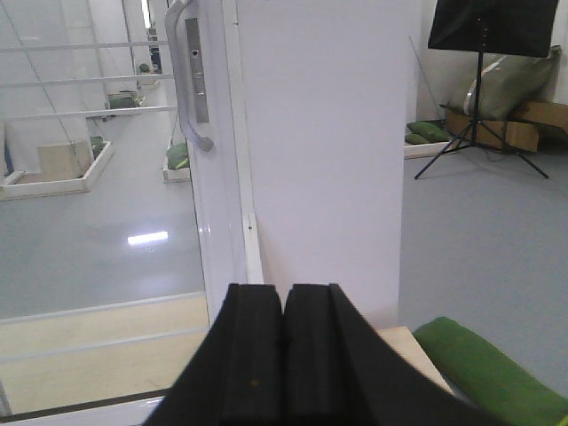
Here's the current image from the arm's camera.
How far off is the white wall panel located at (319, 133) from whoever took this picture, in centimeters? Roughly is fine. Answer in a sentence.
Looking through the camera, the white wall panel located at (319, 133) is about 103 centimeters away.

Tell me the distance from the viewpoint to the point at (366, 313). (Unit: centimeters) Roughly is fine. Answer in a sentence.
The distance from the camera to the point at (366, 313) is 119 centimeters.

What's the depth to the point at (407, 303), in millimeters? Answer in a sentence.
The camera sees the point at (407, 303) at a depth of 1689 millimeters.

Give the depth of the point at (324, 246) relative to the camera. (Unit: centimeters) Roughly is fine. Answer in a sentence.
From the viewpoint of this photo, the point at (324, 246) is 112 centimeters away.

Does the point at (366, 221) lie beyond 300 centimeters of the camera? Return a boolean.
False

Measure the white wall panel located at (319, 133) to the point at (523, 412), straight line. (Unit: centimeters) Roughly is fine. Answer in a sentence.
Going straight from the white wall panel located at (319, 133) to the point at (523, 412) covers 87 centimeters.

